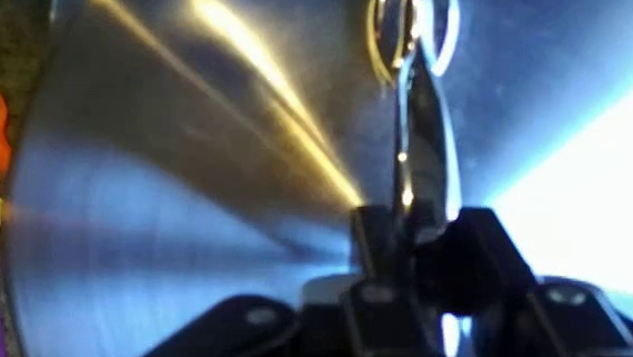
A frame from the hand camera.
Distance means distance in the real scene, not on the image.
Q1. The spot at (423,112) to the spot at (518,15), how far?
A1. 3.5 cm

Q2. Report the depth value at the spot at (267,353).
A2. 11.5 cm

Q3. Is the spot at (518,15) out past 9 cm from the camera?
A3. Yep

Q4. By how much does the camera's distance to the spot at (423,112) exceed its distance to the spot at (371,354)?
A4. 5.8 cm

